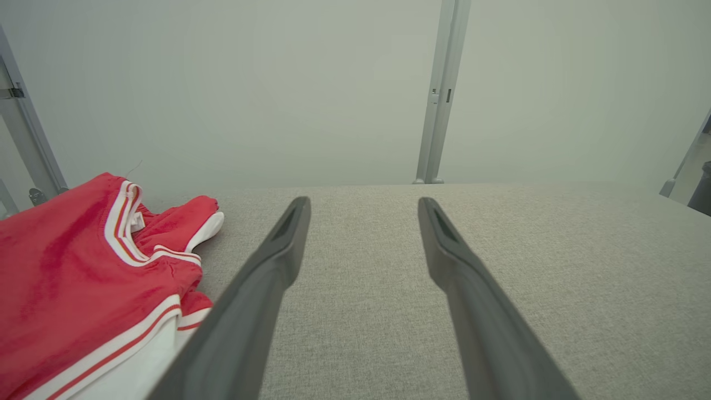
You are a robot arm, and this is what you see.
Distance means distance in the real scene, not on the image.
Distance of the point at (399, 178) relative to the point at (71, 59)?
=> The vector from the point at (71, 59) to the point at (399, 178) has a length of 859 millimeters.
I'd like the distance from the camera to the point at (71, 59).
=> The range from the camera to the point at (71, 59) is 577 millimeters.
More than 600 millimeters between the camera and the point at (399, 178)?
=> Yes
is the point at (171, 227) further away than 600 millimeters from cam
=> No
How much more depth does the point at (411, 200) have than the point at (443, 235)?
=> The difference in camera distance, the point at (411, 200) minus the point at (443, 235), is 353 millimeters.
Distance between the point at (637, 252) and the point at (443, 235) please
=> The distance of the point at (637, 252) from the point at (443, 235) is about 426 millimeters.
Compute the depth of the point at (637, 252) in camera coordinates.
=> The estimated depth of the point at (637, 252) from the camera is 334 millimeters.
